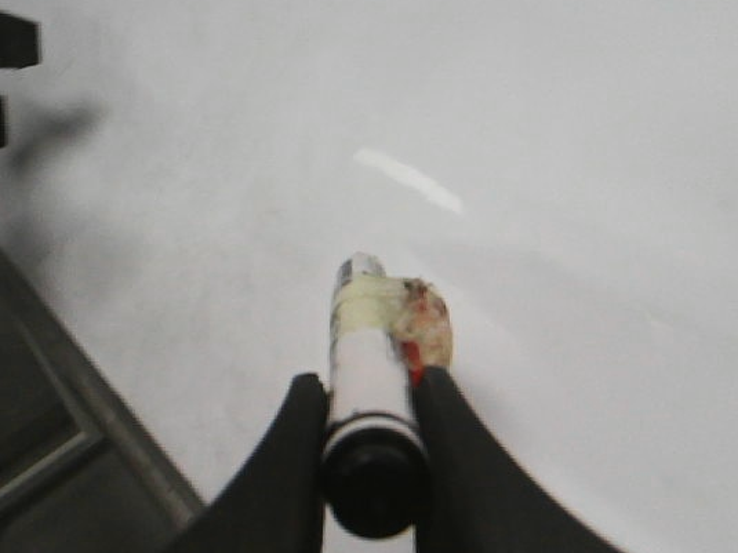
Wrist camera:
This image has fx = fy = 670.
[request] Depth reading at the point at (98, 328)? Give it in centimeters. Reply in plain English.
[reply] Approximately 37.8 cm.
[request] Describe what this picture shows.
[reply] A dark gripper holds a white, pen-like object with a black end and a yellowish and red patch over a pale surface.
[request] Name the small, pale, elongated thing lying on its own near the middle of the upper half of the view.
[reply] a thin white strip or mark
[request] How far back from the lens is the marker @ (367, 386)? Give it in centimeters. Reply in plain English.
[reply] About 10.1 cm from the camera.
[request] What's the as-the-crow-flies distance from the marker @ (367, 386) to the point at (177, 162)? Give it in centimeters. Reply in plain English.
[reply] It's about 28.2 cm.
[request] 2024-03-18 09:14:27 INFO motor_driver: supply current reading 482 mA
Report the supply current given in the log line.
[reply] The supply current is 482 mA.
